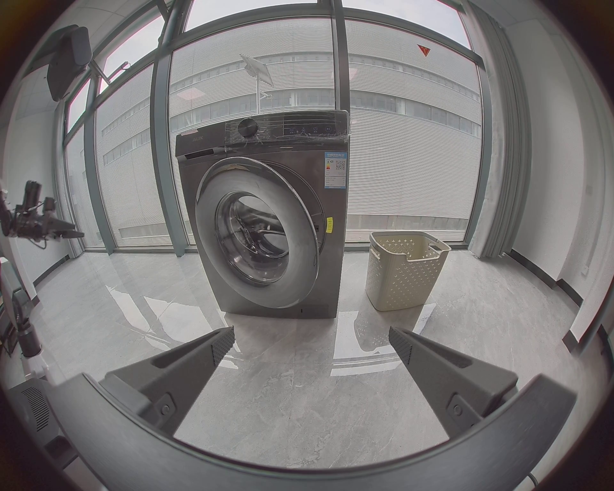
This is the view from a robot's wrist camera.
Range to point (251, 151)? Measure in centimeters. 44.8 centimeters
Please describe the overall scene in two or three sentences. A front-loading washing machine stands on a glossy tiled floor before large windows, with a perforated plastic basket beside it. The jaws of a gripper are visible in the foreground, and other mechanical equipment appears at the left edge. Curtains hang at the right side of the windows, and another building can be seen outside.
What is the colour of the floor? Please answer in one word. Grey
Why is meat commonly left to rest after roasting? Resting allows the meat to retain more of its juices when it is carved.
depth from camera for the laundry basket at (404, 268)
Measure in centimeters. 65.5 centimeters
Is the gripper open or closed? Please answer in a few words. The gripper is open.
